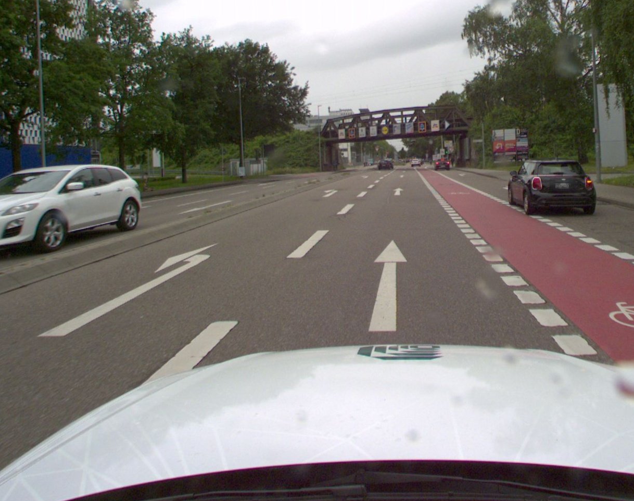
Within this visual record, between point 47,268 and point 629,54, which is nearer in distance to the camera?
point 47,268

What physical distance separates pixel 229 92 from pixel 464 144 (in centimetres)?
3538

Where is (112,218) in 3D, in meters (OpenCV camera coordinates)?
(-4.51, -0.79, 12.22)

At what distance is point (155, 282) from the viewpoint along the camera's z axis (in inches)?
278

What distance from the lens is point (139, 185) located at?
1343 centimetres

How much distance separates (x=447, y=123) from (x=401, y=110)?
8367mm

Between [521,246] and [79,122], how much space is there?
105 ft

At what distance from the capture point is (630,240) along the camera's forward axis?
831cm

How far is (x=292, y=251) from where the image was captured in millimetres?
8640

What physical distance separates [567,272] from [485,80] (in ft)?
104

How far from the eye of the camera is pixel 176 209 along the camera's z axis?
19850 millimetres

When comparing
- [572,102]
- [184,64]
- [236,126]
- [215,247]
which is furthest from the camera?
[236,126]

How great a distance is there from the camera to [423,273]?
268 inches

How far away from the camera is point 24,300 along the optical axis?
21.6 feet

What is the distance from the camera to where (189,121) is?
47.4 meters

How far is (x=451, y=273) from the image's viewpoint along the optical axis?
6672 millimetres

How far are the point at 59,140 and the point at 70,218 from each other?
3030cm

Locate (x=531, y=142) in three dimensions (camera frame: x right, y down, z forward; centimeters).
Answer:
(2353, -1141, 5160)

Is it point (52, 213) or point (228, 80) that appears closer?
point (52, 213)

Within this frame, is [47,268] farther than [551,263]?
Yes

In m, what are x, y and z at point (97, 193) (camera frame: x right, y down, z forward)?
(-4.65, -1.29, 11.71)

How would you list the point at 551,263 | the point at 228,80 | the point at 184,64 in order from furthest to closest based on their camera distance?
1. the point at 228,80
2. the point at 184,64
3. the point at 551,263

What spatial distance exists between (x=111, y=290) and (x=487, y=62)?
40.0 metres
